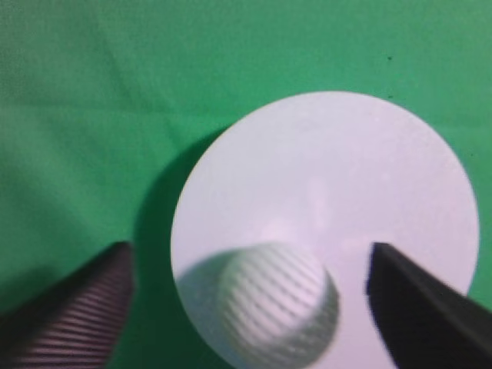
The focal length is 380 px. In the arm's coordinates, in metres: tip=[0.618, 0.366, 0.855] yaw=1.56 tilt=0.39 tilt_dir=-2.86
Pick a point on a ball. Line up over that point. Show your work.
Ball: at (278, 304)
Where the gripper would land: (253, 271)
Error right in the image: about 0.008 m
Error up in the image: about -0.004 m
Image right, in the arm's axes = (cos(yaw), sin(yaw)) = (cos(1.56), sin(1.56)) = (0.011, 1.000)
Image up, in the arm's axes = (-sin(yaw), cos(yaw)) = (-1.000, 0.011)
Move = error right * image right + error up * image up = 0.008 * (0.011, 1.000) + (-0.004) * (-1.000, 0.011) = (0.004, 0.008) m
New position = tip + move = (0.618, 0.366) + (0.004, 0.008) = (0.622, 0.374) m
Distance to move = sqrt(0.004^2 + 0.008^2) = 0.009 m
Lined up before the move (within 0.02 m)? 0.009 < 0.02, so yes
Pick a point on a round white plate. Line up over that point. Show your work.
Round white plate: at (361, 177)
Where the gripper would land: (253, 271)
Error right in the image: about 0.039 m
Error up in the image: about 0.030 m
Image right, in the arm's axes = (cos(yaw), sin(yaw)) = (cos(1.56), sin(1.56)) = (0.011, 1.000)
Image up, in the arm's axes = (-sin(yaw), cos(yaw)) = (-1.000, 0.011)
Move = error right * image right + error up * image up = 0.039 * (0.011, 1.000) + 0.030 * (-1.000, 0.011) = (-0.030, 0.039) m
New position = tip + move = (0.618, 0.366) + (-0.030, 0.039) = (0.588, 0.405) m
Distance to move = sqrt((-0.030)^2 + 0.039^2) = 0.049 m
Lined up before the move (within 0.02 m)? 0.049 >= 0.02, so no
